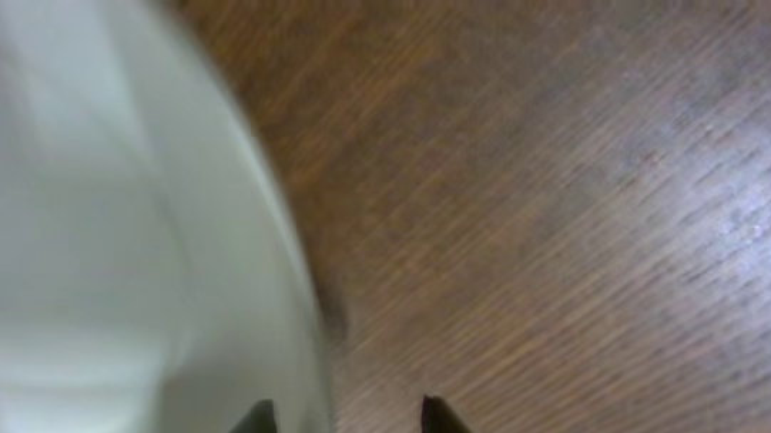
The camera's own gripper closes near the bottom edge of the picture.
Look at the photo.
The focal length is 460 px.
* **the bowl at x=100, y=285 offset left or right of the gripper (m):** left by 0.062
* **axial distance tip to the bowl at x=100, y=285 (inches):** 1.3
